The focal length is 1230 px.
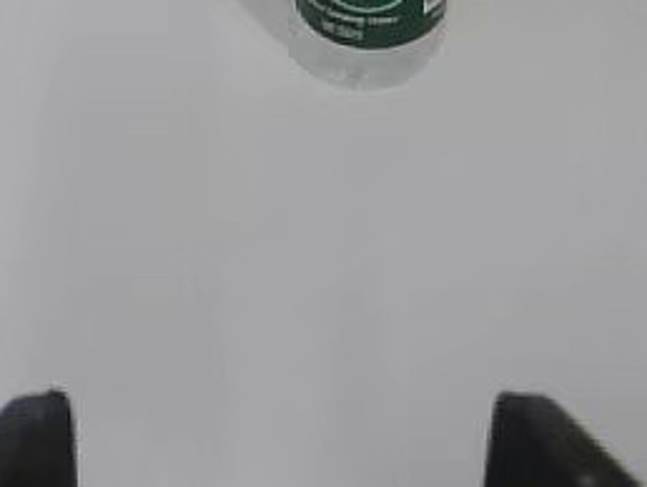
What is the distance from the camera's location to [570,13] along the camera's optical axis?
49.9 cm

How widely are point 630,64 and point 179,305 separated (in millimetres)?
202

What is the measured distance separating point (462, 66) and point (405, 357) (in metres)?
0.135

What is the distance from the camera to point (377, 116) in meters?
0.465

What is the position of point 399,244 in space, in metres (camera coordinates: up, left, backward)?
(0.000, -0.026, -0.430)

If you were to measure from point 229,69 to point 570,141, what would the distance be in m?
0.133

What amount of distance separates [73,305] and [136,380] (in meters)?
0.037

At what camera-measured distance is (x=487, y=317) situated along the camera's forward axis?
0.412m

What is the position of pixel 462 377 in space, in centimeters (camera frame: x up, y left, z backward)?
(-4.2, -4.4, -39.9)

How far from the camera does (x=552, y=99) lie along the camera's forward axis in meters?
0.471

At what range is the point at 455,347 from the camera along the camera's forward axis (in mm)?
406

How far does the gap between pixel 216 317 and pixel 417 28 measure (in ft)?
0.431

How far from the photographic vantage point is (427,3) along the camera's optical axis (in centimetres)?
44.5

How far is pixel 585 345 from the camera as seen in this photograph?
1.336ft

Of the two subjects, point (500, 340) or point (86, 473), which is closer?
point (86, 473)

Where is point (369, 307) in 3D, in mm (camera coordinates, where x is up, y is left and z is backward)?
(-21, -15, -414)

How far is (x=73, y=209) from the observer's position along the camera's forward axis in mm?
436

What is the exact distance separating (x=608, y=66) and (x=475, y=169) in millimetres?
76

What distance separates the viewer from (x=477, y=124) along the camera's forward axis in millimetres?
464
